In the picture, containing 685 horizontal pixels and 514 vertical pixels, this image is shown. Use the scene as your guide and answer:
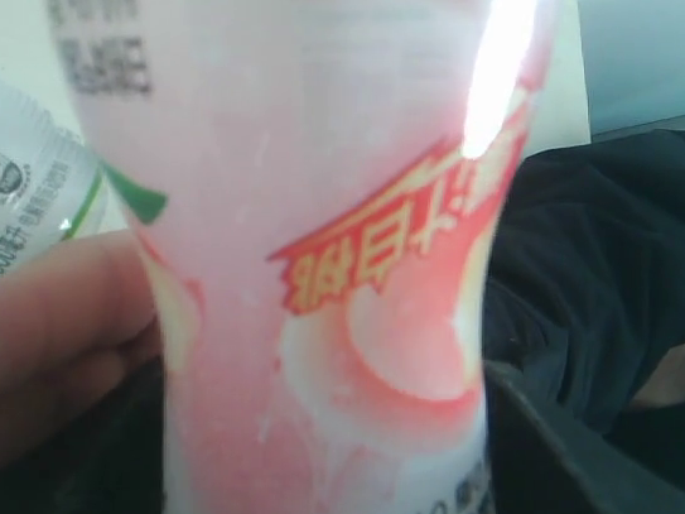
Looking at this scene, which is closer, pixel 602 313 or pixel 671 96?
pixel 602 313

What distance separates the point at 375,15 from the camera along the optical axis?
0.200ft

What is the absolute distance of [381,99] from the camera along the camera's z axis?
64 millimetres

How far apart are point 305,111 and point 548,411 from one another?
0.063 m

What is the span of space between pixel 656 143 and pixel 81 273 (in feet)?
1.413

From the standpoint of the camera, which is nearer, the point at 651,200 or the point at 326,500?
the point at 326,500

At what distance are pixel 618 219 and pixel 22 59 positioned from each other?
31.0 centimetres

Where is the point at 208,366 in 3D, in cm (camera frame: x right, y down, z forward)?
(-1.7, 1.4, 7.7)

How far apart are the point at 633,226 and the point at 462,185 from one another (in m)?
0.322

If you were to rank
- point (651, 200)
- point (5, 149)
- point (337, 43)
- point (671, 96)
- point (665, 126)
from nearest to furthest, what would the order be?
point (337, 43) → point (5, 149) → point (651, 200) → point (671, 96) → point (665, 126)

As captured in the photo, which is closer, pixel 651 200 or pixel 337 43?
pixel 337 43

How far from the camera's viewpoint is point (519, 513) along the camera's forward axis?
0.098 metres

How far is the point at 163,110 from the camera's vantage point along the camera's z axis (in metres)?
0.064

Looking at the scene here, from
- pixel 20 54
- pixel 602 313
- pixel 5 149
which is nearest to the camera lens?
pixel 5 149

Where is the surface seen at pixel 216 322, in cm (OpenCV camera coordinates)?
(-1.5, 0.8, 7.4)

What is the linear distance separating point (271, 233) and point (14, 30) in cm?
18.8

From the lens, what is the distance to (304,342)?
0.242ft

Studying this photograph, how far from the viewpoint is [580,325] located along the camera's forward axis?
0.299 meters

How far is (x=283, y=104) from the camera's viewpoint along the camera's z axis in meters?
0.063

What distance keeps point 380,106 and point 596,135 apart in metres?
1.070

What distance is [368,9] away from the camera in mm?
61

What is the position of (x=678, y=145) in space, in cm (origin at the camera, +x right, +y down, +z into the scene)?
(23.3, -7.7, 43.9)

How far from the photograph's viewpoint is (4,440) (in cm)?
9.9
